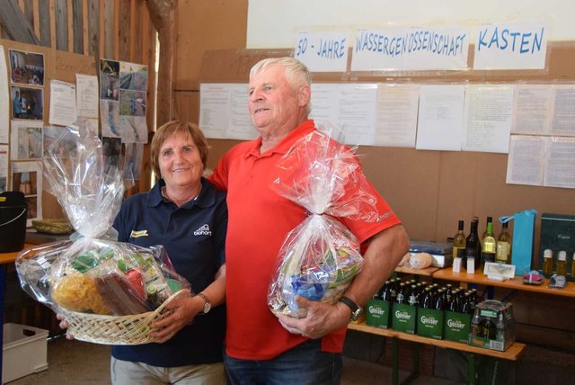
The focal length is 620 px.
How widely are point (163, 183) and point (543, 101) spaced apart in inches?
109

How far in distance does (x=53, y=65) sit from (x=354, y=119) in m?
2.16

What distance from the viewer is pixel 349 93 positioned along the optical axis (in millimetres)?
4527

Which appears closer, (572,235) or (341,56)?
(572,235)

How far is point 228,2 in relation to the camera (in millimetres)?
5082

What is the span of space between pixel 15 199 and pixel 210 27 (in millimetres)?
2397

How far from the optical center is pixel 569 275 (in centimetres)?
363

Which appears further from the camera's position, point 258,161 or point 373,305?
point 373,305

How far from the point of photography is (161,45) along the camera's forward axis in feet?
17.5

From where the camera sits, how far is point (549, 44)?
12.7 ft

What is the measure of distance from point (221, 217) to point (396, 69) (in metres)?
2.68

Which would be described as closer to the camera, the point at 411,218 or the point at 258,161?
the point at 258,161

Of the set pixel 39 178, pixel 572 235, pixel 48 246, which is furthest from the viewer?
pixel 39 178

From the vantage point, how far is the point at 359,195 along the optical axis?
5.93 feet

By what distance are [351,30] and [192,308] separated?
3210 millimetres

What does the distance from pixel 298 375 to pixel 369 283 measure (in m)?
0.36

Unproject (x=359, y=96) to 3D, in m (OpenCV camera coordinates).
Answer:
(0.53, -0.70, 4.49)

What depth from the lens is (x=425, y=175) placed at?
4.29 metres

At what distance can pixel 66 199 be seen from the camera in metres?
1.95

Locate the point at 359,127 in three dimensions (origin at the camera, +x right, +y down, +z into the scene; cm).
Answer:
(53, -47, 450)

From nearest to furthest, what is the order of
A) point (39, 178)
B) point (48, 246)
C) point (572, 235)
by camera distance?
point (48, 246), point (572, 235), point (39, 178)

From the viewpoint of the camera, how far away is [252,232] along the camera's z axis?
1875 millimetres

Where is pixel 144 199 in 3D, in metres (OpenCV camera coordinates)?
(-0.49, 0.02, 2.10)
